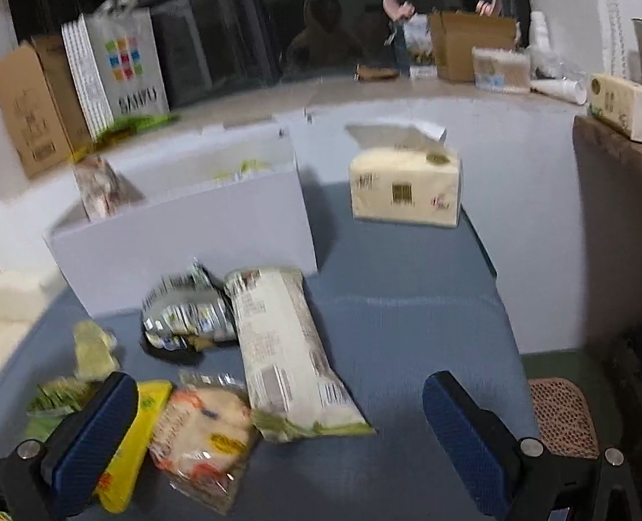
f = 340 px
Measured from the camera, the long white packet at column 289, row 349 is 9.1 inches away.
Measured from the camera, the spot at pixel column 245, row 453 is 7.6 inches away.
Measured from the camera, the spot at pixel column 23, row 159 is 27.8 inches away.
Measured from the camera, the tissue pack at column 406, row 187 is 15.2 inches away.
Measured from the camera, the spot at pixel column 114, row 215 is 11.2 inches away.
